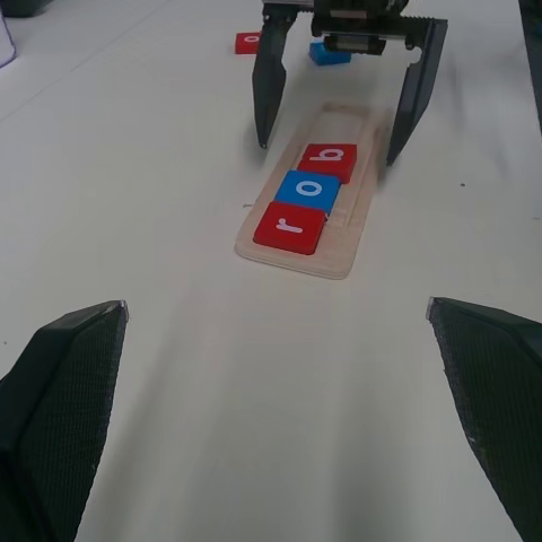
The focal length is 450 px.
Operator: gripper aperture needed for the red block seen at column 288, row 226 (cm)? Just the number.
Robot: 3.0
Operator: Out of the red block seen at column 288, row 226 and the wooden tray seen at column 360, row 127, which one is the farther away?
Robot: wooden tray
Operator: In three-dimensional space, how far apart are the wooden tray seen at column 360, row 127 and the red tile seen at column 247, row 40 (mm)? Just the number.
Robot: 155
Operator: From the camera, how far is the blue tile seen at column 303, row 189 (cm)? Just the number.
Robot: 23.9
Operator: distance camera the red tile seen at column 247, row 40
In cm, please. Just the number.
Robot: 37.7
